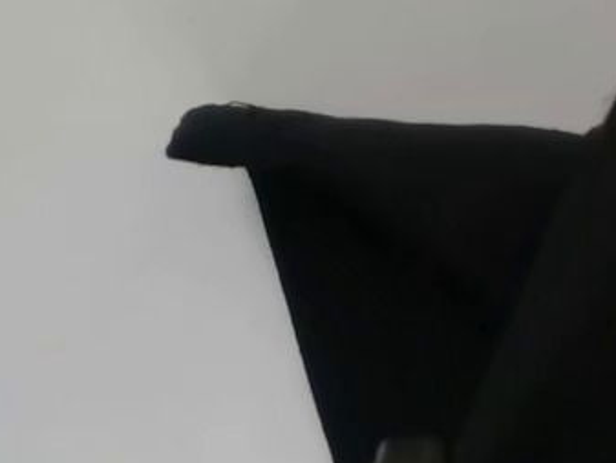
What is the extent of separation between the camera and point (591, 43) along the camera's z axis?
0.203 metres

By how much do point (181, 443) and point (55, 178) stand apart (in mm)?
65

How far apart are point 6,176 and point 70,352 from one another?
4.0cm

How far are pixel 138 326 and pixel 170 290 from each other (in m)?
0.011

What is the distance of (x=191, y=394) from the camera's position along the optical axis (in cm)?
23.7

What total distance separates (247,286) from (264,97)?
0.040 m

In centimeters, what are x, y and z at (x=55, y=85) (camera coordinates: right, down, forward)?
(-4.6, -2.7, 21.0)

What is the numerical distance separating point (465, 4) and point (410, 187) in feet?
0.116

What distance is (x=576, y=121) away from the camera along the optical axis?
0.689ft

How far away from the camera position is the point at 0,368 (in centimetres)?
23.5

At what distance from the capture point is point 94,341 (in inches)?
9.14

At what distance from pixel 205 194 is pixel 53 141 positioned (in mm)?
30

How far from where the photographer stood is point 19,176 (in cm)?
21.8

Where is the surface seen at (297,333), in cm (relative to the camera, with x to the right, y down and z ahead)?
(-0.2, 2.1, 22.5)

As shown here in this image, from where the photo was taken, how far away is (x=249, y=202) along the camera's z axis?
0.717ft

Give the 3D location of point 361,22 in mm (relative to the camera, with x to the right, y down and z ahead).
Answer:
(10, -39, 203)

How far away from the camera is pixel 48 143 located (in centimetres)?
21.5

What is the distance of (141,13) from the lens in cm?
20.4
